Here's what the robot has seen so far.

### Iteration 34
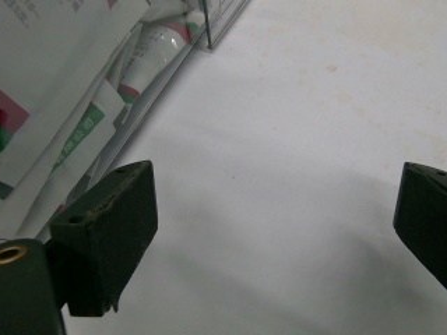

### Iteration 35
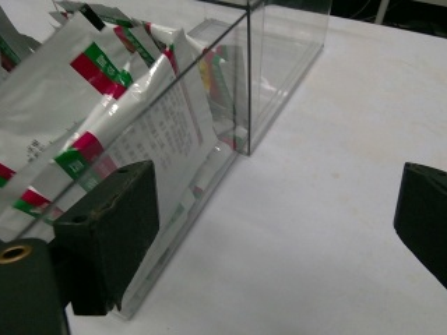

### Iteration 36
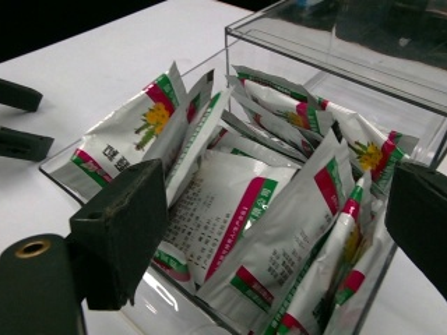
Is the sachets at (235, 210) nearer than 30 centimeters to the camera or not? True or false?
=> true
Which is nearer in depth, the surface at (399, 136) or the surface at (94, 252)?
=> surface at (94, 252)
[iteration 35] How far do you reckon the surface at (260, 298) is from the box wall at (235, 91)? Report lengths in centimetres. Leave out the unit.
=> 11.7
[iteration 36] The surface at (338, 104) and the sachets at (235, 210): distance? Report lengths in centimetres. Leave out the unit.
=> 10.1
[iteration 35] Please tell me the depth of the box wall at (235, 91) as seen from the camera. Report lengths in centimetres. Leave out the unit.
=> 17.5
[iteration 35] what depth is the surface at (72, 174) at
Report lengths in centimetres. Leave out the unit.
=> 10.2
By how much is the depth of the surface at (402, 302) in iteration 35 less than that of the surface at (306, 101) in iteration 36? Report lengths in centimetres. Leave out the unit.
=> 3.2
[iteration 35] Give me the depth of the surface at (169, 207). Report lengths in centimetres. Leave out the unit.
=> 15.6
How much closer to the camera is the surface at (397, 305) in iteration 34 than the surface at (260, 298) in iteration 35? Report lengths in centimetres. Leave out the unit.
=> 6.8
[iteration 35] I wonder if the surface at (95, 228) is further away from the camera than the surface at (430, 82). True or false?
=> false
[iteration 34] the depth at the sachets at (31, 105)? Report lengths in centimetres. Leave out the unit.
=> 8.7
